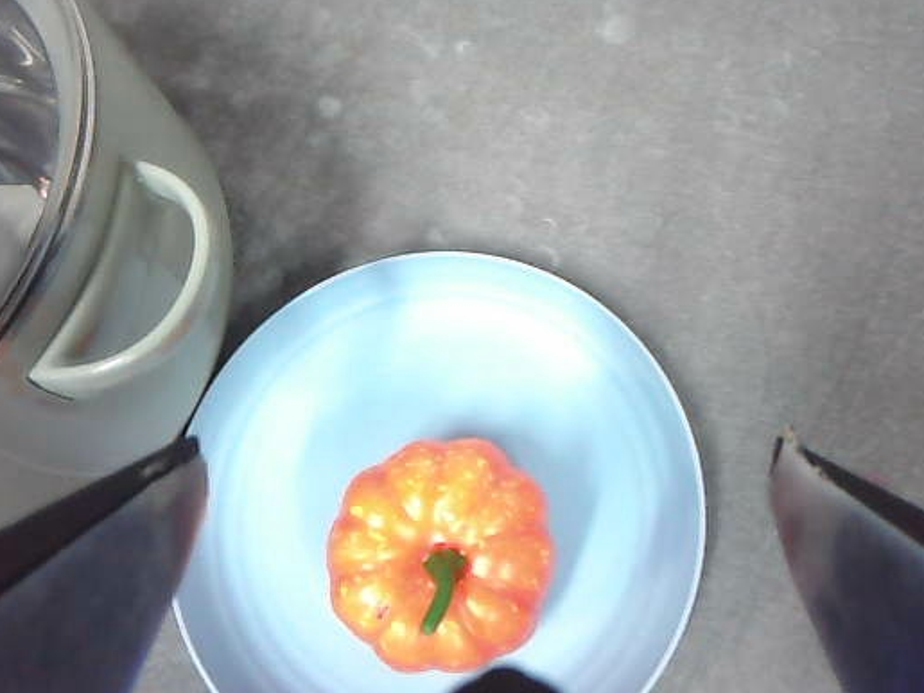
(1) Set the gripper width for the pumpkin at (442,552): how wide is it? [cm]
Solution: around 7.5 cm
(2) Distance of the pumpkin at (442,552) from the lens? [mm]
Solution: around 264 mm
